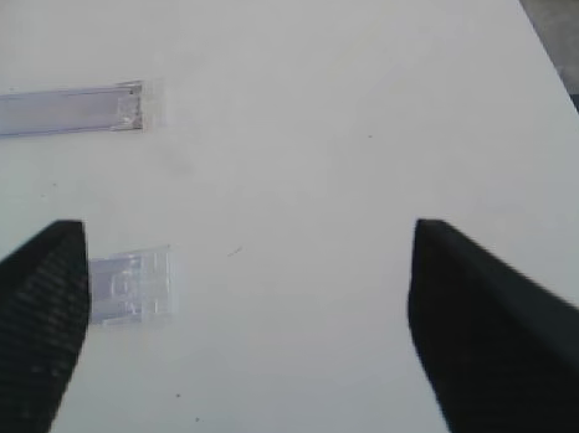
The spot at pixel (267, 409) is 0.0 cm above the table.
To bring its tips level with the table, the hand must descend 19.9 cm.
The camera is 31.2 cm above the table.
